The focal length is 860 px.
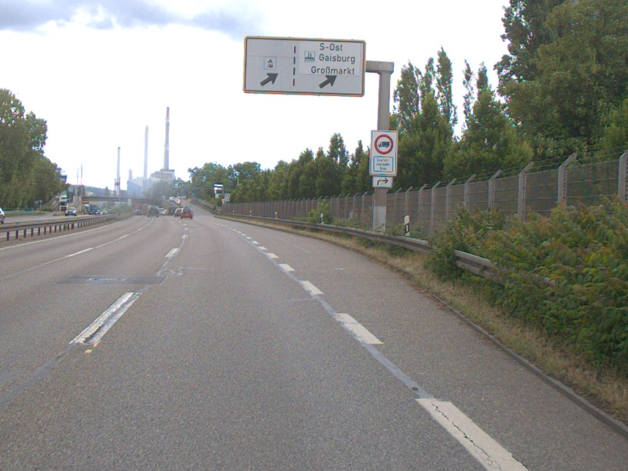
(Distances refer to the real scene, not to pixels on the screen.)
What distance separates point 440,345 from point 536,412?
10.6 ft

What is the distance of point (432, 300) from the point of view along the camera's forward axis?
49.1ft

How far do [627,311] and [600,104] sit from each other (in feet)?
141

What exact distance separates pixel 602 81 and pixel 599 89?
207cm

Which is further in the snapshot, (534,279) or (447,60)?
(447,60)

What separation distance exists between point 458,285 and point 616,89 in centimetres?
4054

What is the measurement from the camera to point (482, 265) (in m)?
14.8

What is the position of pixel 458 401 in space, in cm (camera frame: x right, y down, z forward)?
(116, 127, 704)

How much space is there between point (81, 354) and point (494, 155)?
26.6 m

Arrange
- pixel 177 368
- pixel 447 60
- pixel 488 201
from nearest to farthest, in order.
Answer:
pixel 177 368 → pixel 488 201 → pixel 447 60

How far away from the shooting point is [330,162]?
65.3 meters

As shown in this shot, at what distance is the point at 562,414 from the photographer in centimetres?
676

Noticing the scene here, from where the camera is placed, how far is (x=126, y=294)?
15.4m

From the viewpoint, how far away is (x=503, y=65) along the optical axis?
67.2 meters

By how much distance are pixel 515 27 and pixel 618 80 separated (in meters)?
20.2

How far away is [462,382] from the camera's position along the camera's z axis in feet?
25.5

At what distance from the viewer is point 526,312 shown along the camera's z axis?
10.6 m

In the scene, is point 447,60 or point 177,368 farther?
point 447,60

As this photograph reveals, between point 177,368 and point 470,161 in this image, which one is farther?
point 470,161

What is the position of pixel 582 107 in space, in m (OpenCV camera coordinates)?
(14.43, -6.59, 47.21)

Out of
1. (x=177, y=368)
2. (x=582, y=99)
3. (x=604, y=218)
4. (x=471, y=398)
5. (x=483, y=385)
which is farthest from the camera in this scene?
(x=582, y=99)

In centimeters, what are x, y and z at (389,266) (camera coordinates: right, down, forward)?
(202, 81, 2349)

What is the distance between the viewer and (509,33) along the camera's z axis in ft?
224
